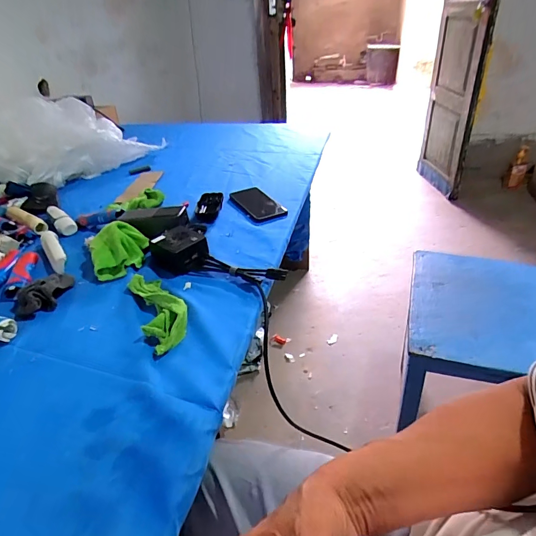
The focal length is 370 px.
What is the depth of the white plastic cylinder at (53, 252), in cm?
70.7
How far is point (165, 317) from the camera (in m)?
0.535
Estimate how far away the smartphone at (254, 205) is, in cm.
86.4
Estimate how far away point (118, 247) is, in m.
0.650
